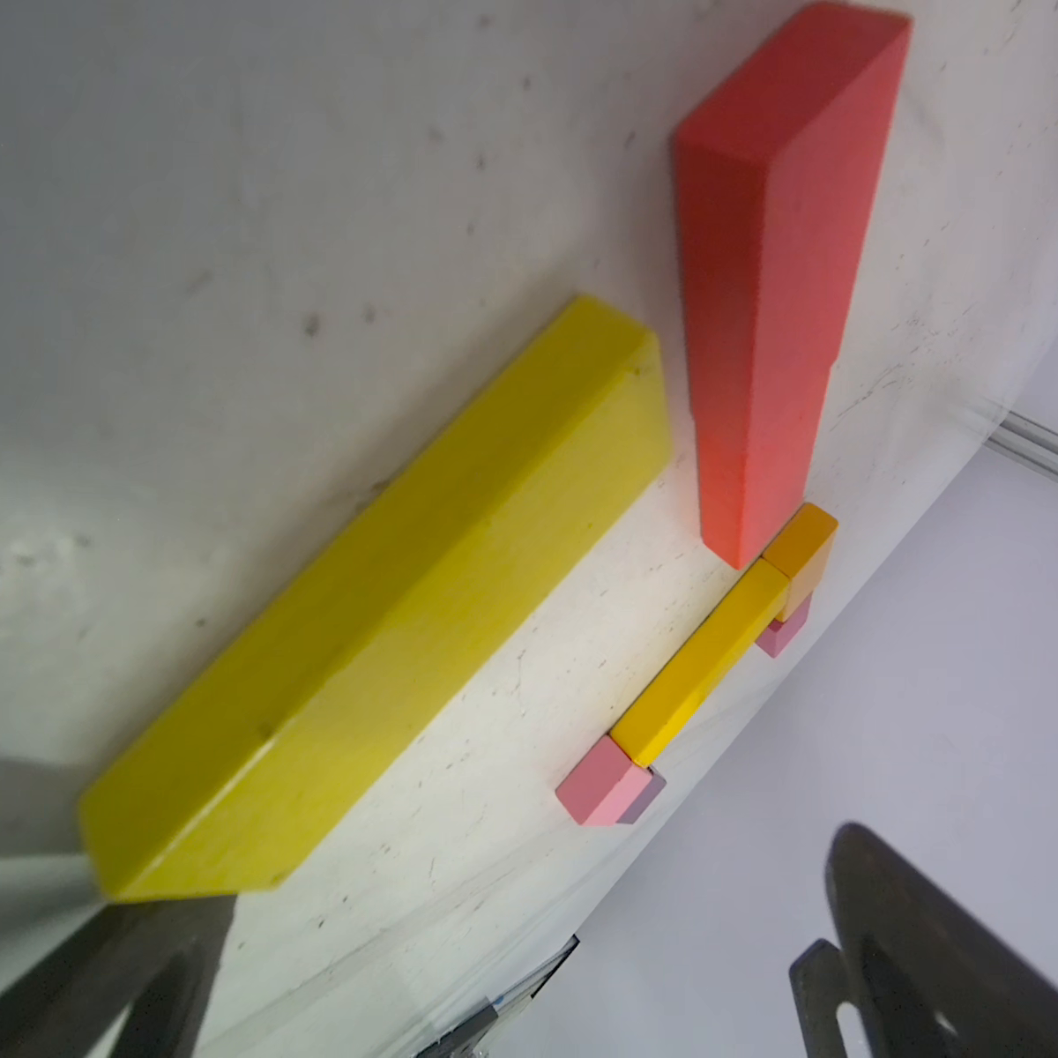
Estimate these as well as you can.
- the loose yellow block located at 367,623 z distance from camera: 3 in
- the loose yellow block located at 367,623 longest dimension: 3 in
